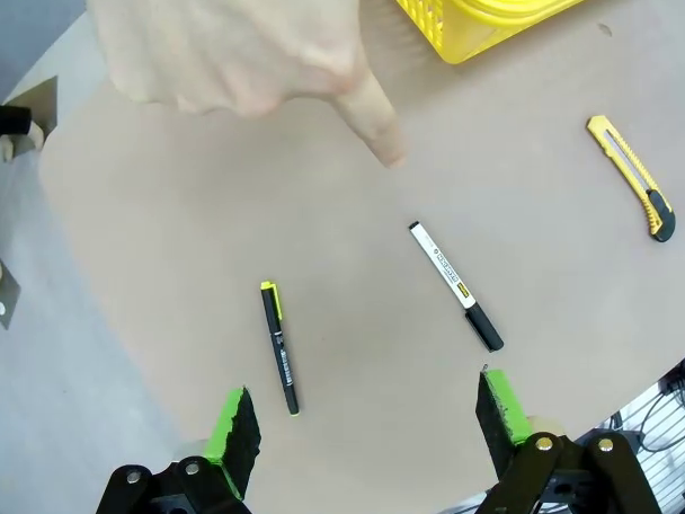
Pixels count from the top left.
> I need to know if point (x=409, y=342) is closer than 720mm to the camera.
yes
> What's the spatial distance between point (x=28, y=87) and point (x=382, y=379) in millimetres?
The distance is about 1893mm.
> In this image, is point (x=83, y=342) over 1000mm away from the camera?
yes
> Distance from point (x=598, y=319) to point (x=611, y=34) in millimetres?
About 299mm.
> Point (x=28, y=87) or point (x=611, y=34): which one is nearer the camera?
Point (x=611, y=34), by the look of it.
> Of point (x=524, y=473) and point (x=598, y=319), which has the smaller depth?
Pretty sure it's point (x=524, y=473).
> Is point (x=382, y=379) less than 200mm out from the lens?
no
